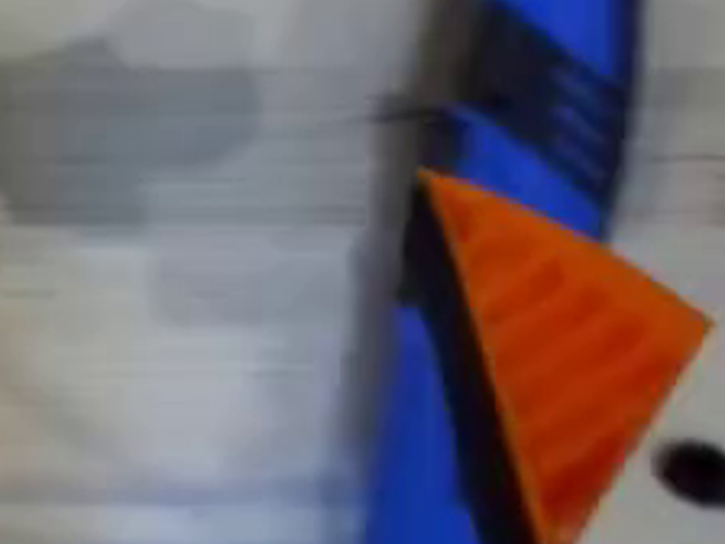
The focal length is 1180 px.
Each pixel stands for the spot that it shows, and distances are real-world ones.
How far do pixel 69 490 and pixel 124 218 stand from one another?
87 mm

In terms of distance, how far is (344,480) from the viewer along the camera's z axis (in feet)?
1.212

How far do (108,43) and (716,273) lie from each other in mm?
187

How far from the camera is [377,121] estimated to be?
34.1 cm

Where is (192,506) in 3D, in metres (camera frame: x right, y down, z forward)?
(-0.052, 0.071, 0.364)

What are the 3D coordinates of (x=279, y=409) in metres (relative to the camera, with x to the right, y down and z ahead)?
(-0.025, 0.041, 0.360)

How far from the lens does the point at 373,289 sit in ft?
1.163

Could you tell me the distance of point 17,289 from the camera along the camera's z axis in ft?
1.107

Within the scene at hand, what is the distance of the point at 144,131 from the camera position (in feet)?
1.087

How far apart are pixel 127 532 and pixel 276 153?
12.5cm

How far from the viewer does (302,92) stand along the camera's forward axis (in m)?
0.336

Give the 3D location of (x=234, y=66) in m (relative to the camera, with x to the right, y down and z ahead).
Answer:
(-0.036, -0.058, 0.331)

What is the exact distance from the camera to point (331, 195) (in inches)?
13.59

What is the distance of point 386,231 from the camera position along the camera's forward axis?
35.1 cm

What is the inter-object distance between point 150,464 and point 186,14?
135mm

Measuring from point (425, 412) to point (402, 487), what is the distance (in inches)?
0.90

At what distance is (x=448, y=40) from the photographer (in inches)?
13.34
